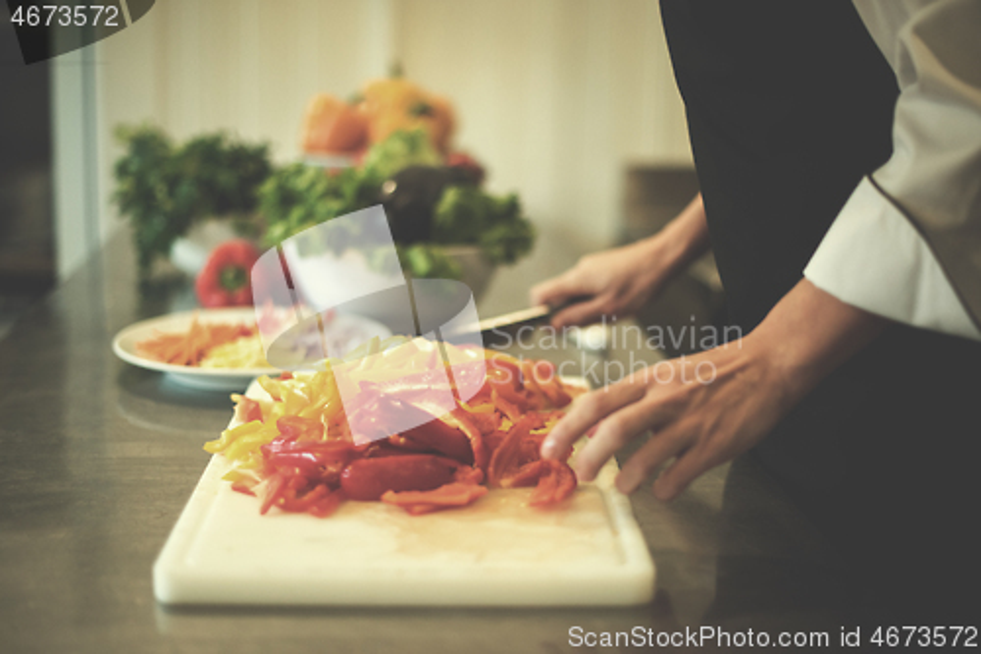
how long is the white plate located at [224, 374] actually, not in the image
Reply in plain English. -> The length of the white plate located at [224, 374] is about 231 mm.
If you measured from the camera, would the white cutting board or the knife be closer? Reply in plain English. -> Between the white cutting board and the knife, the one more in the foreground is the white cutting board.
